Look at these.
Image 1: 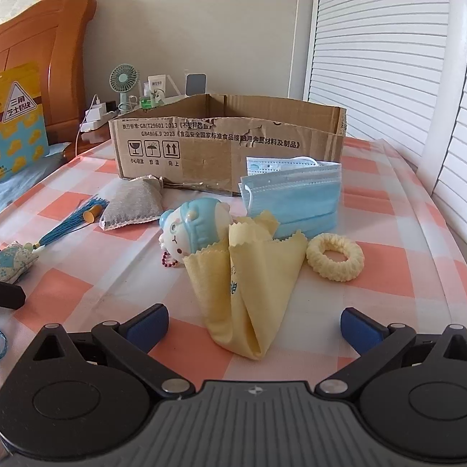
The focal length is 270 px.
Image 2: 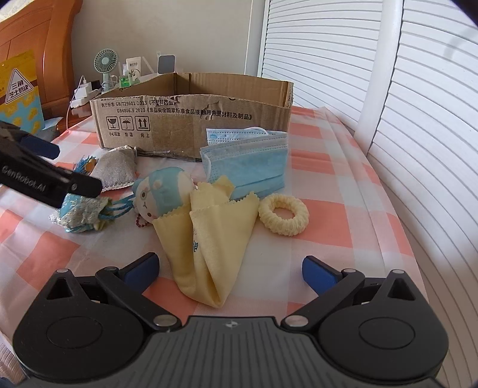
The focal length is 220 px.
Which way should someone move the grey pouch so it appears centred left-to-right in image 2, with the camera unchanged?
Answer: right
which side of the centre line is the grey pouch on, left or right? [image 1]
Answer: left
